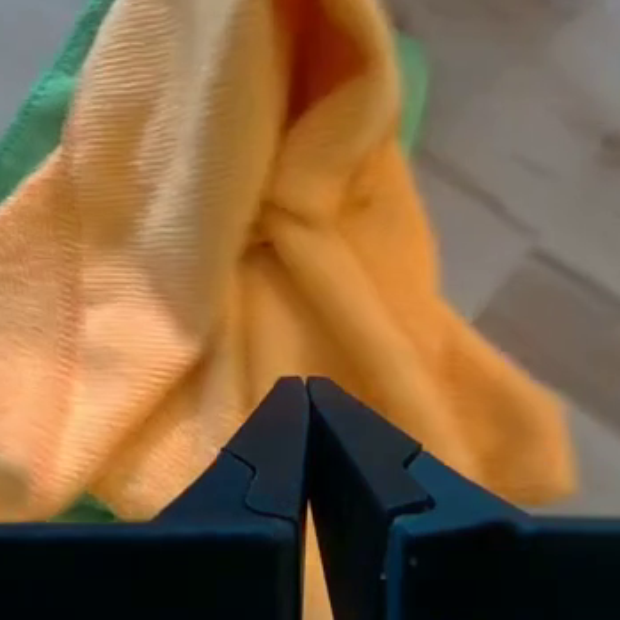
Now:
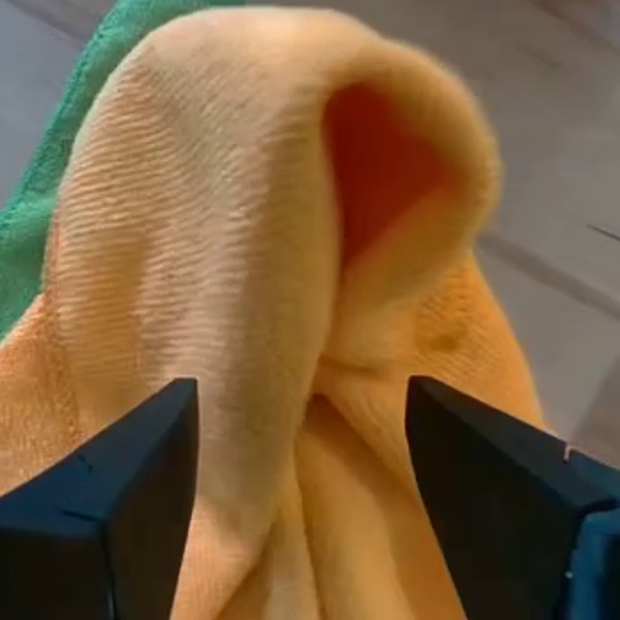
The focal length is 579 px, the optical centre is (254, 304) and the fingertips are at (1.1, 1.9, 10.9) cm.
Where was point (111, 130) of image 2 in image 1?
[131, 16]
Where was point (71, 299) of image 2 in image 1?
[85, 147]
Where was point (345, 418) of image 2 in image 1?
[280, 257]
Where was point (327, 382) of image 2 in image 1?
[270, 225]
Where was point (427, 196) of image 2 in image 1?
[344, 77]
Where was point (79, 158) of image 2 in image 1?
[104, 37]
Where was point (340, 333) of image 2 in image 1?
[279, 180]
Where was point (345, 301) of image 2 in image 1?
[285, 154]
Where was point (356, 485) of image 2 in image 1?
[282, 311]
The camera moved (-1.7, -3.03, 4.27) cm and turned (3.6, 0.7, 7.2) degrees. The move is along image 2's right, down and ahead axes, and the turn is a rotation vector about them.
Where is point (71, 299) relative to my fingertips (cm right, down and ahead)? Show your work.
In image 1: (85, 147)
Lens distortion: small
Without the rotation = (85, 147) rotated by (-3.6, -0.7, -7.2) degrees = (64, 207)
Parallax in y = 207 - 299 = -92 px
Pixels from centre = 207 - 304 = -97 px
Depth = (focal length * move down - pixels from centre * move ahead) / parallax = (579 * (-3.03) - (-97) * 4.27) / (-92) = (-1754.37 - (-414.19)) / (-92) = -1340.18 / (-92) = 14.6 cm
Right of the camera = (x - centre x) * depth / focal length = (71 - 254) * 14.6 / 579 = -4.6 cm
Down from the camera = (y - centre y) * depth / focal length = (299 - 304) * 14.6 / 579 = -0.1 cm
Offset = (right, down, depth) - fingertips = (-4.6, -0.1, 14.6) - (1.1, 1.9, 10.9) = (-5.7, -2.0, 3.7) cm
Is that point where the fingertips would close? no
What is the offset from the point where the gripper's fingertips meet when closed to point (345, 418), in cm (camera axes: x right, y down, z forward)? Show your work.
In image 1: (280, 257)
Lens distortion: small
Without the rotation = (280, 257) rotated by (-3.6, -0.7, -7.2) degrees = (269, 291)
Parallax in y = 291 - 418 = -127 px
Pixels from centre = 291 - 304 = -13 px
Depth = (focal length * move down - pixels from centre * move ahead) / parallax = (579 * (-3.03) - (-13) * 4.27) / (-127) = (-1754.37 - (-55.51)) / (-127) = -1698.86 / (-127) = 13.4 cm
Right of the camera = (x - centre x) * depth / focal length = (345 - 254) * 13.4 / 579 = 2.1 cm
Down from the camera = (y - centre y) * depth / focal length = (418 - 304) * 13.4 / 579 = 2.6 cm
Offset = (right, down, depth) - fingertips = (2.1, 2.6, 13.4) - (1.1, 1.9, 10.9) = (1.0, 0.7, 2.5) cm
Is that point where the fingertips would close? no
